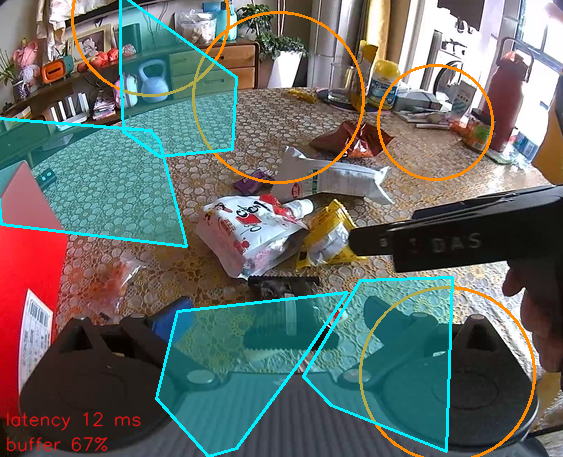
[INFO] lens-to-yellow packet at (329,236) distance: 8.3 inches
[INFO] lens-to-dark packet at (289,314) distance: 6.1 inches
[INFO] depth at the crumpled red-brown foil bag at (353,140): 12.8 inches
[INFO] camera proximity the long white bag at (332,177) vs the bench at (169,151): the long white bag
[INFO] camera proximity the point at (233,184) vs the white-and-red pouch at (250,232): the white-and-red pouch at (250,232)
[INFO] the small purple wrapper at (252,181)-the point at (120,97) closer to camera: the small purple wrapper at (252,181)
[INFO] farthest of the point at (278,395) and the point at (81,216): the point at (81,216)
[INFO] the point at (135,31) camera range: 44.0 inches
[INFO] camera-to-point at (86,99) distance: 47.5 inches
